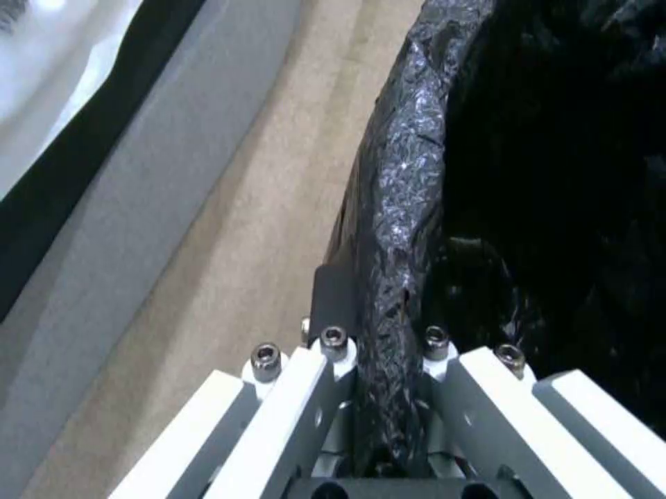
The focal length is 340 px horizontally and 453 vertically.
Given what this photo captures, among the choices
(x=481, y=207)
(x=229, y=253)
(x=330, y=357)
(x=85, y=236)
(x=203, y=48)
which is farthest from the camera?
(x=229, y=253)

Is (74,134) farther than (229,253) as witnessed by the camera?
No

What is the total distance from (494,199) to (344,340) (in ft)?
0.539

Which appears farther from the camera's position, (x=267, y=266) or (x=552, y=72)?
(x=267, y=266)

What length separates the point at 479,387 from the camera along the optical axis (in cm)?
7.8

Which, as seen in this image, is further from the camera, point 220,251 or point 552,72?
point 220,251

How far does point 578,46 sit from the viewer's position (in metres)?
0.161

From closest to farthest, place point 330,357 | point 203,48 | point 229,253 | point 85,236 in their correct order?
point 330,357 → point 85,236 → point 203,48 → point 229,253

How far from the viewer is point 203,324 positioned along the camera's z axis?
1.647 ft

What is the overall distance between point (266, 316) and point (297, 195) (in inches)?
6.68

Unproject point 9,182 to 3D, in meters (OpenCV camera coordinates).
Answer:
(-0.246, -0.040, 0.253)

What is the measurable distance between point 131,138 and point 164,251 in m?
0.155

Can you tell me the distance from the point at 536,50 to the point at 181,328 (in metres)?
0.496

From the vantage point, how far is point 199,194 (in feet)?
1.857

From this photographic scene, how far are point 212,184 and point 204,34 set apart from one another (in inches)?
7.20

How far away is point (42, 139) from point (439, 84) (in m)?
0.311

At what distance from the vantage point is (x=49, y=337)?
0.394m

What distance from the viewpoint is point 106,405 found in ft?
1.524

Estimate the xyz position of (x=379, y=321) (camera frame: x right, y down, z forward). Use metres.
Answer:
(0.012, 0.014, 0.092)

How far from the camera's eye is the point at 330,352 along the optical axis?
95 millimetres

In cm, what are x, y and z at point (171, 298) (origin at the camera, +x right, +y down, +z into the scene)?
(-25.5, 5.2, 52.2)

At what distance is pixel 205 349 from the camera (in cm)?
48.7

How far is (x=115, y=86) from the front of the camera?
36.5 centimetres
